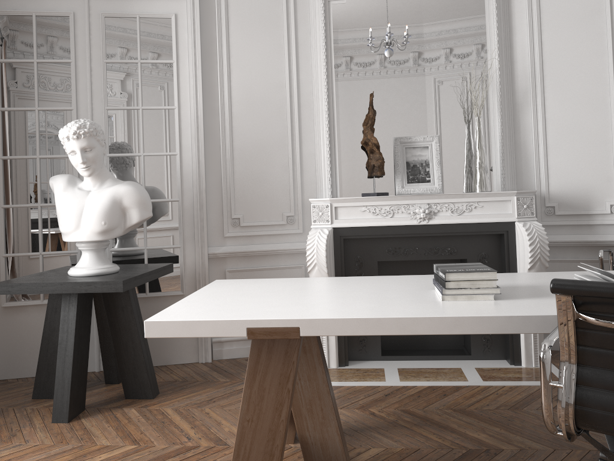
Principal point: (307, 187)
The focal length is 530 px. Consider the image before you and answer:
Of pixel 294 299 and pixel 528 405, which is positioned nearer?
pixel 294 299

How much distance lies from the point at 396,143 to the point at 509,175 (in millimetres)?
845

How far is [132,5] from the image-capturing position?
3798 mm

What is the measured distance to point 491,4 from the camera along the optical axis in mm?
3870

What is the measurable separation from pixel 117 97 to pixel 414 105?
7.05 ft

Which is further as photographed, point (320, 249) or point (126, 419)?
point (320, 249)

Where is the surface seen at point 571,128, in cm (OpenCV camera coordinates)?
(187, -42, 375)

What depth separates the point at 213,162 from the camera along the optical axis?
3919 millimetres

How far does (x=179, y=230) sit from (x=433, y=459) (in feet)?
7.47

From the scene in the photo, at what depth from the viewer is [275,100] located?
4010 millimetres

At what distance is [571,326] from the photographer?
134 cm

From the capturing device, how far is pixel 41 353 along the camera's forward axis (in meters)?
3.20

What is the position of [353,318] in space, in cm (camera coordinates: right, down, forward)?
(15, 43, 174)

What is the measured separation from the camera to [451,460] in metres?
2.28

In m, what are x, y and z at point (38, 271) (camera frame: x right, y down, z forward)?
(-1.85, 0.58, 3.65)

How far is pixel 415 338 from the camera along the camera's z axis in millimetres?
3893

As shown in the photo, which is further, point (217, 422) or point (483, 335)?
point (483, 335)

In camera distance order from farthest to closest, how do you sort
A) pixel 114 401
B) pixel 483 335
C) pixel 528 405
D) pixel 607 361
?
pixel 483 335, pixel 114 401, pixel 528 405, pixel 607 361

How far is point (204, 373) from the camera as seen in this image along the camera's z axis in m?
3.56

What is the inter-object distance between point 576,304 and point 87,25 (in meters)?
3.57

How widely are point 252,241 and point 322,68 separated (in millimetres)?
1394

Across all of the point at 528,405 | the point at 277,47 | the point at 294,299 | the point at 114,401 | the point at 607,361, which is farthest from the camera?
the point at 277,47

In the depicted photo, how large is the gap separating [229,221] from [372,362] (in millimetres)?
1427
